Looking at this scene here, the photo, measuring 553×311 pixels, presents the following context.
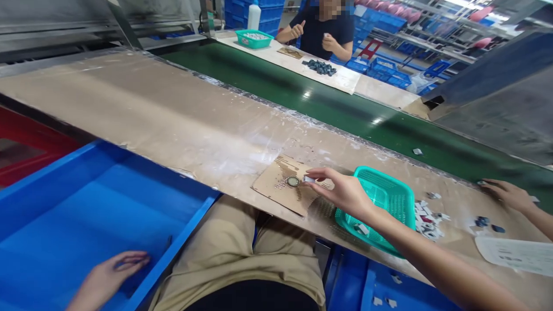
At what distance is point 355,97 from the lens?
722 millimetres

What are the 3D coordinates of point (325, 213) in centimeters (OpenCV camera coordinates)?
(11.0, 17.6, 33.0)

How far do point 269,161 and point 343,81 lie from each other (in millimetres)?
792

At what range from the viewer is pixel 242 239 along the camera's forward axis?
34.8cm

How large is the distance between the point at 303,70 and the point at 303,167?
0.728 m

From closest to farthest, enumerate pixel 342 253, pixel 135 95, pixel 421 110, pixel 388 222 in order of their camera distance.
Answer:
pixel 388 222 < pixel 135 95 < pixel 342 253 < pixel 421 110

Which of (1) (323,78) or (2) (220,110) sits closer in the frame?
(2) (220,110)

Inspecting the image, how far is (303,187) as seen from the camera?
341 mm

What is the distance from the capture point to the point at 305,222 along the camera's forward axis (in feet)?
1.004

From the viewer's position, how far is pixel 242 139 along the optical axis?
38.7 centimetres

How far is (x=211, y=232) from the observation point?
1.090 ft

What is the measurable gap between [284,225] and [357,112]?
661mm

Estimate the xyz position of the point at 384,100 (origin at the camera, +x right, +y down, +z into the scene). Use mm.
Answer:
(584, -397, 809)

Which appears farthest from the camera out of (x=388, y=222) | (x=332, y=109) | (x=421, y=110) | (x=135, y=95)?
(x=421, y=110)

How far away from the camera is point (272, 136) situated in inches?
16.61

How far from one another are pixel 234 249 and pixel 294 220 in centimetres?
17.9

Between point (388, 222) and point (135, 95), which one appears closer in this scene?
point (388, 222)

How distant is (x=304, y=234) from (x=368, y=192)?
0.244 metres

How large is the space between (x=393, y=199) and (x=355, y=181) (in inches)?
9.34

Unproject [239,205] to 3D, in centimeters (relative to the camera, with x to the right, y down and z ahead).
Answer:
(-10.4, 18.2, 37.9)

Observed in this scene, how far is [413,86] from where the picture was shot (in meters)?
2.802

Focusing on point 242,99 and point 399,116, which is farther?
point 399,116

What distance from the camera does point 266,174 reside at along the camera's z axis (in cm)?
34.4
